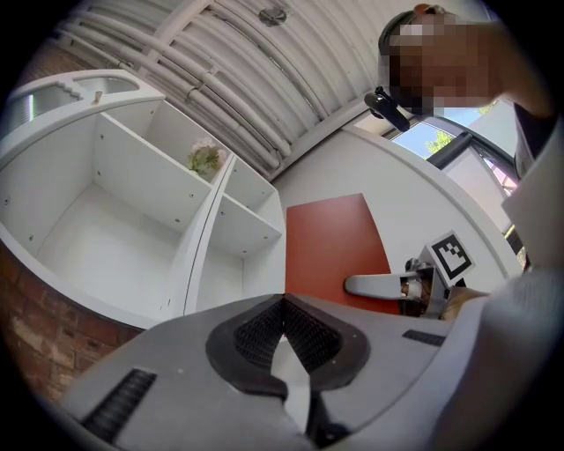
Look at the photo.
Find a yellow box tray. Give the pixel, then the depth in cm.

No yellow box tray in view, so I can't say.

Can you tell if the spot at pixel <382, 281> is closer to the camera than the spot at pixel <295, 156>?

Yes.

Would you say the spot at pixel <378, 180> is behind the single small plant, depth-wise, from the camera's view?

Yes.

